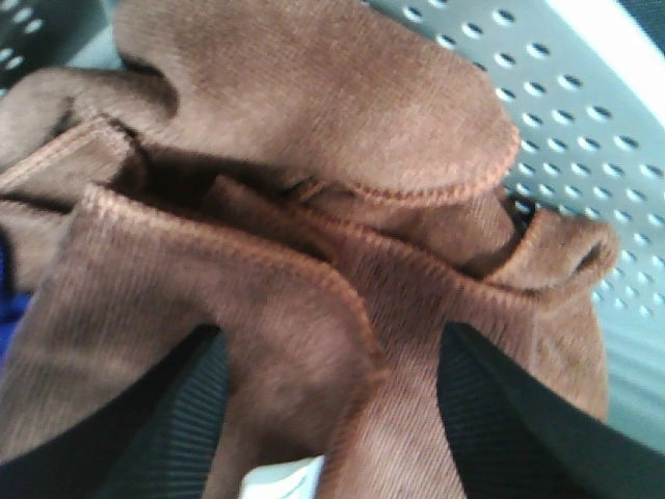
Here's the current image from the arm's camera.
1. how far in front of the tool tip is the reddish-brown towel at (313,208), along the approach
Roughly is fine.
Approximately 4 cm
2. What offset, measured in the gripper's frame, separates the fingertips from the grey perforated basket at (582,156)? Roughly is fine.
Right 6 cm / up 4 cm / forward 2 cm
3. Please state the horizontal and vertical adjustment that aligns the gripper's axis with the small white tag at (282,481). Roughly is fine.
Left 1 cm / down 2 cm
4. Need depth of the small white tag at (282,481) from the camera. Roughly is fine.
Approximately 12 cm
